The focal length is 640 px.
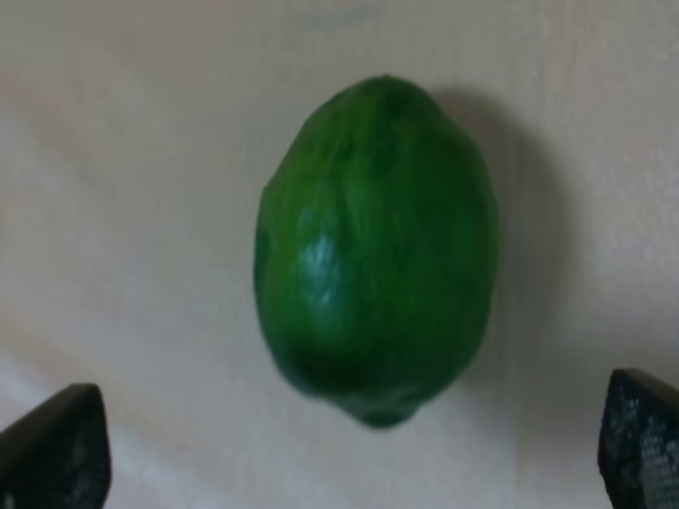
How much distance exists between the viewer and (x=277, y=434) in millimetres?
216

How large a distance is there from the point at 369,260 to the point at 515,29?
0.312 ft

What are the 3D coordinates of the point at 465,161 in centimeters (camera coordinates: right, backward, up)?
(2.8, -14.8, 2.1)

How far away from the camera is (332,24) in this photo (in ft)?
0.64

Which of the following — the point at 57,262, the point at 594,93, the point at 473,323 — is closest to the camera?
the point at 473,323

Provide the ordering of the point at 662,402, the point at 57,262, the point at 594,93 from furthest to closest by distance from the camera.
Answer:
the point at 57,262, the point at 594,93, the point at 662,402

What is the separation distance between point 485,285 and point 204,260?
0.324 feet

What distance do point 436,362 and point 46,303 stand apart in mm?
139

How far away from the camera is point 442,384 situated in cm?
15.4

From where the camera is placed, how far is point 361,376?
0.472 feet

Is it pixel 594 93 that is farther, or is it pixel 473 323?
pixel 594 93

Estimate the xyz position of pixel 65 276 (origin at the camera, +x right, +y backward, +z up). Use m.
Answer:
(-0.091, -0.215, -0.007)

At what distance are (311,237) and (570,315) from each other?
99 millimetres

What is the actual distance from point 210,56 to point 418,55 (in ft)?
0.21

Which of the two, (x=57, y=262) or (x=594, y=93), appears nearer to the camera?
(x=594, y=93)

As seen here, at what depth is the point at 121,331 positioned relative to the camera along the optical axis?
21.6cm

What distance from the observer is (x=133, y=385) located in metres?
0.22

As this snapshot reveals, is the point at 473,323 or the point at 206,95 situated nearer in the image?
the point at 473,323

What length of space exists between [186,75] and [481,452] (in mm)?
151

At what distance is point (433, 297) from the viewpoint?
5.54 inches

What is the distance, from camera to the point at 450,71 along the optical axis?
0.19 m

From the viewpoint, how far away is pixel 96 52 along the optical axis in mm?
203

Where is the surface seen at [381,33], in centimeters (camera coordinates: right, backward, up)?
(1.2, -19.3, 6.6)
